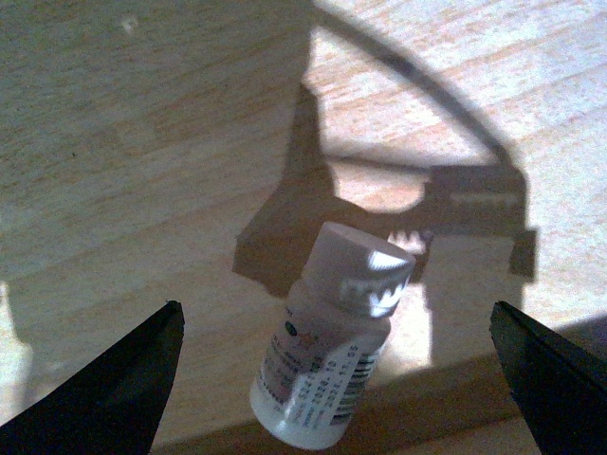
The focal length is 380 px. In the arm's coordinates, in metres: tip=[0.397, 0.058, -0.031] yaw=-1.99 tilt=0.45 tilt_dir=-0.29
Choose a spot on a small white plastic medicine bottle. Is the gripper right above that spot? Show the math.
Small white plastic medicine bottle: at (327, 360)
Going straight down, the gripper lands at: (333, 316)
Gap right in the image ≈ -0.001 m
Gap up in the image ≈ -0.007 m
Image right, in the arm's axes = (cos(yaw), sin(yaw)) = (cos(-1.99), sin(-1.99)) = (-0.407, -0.913)
Image up, in the arm's axes = (-sin(yaw), cos(yaw)) = (0.913, -0.407)
Move = gap right · image right + gap up · image up = -0.001 · (-0.407, -0.913) + (-0.007) · (0.913, -0.407) = (-0.006, 0.004) m
New position = tip + move = (0.397, 0.058) + (-0.006, 0.004) = (0.391, 0.062) m
Length of the move = √((-0.006)² + 0.004²) = 0.007 m
Lined up (within 0.02 m)? 0.007 < 0.02, so yes
